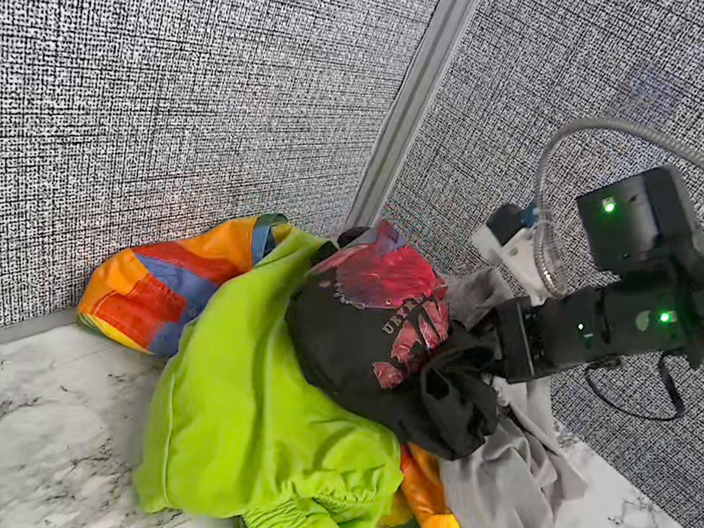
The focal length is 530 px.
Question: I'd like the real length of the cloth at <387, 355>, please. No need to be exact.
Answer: around 182 mm

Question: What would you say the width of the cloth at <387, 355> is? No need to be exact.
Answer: around 109 mm

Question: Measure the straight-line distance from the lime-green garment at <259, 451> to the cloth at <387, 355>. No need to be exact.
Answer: around 117 mm

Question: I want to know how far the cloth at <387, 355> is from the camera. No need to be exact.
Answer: around 402 mm

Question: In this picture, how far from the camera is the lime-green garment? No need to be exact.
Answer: around 400 mm

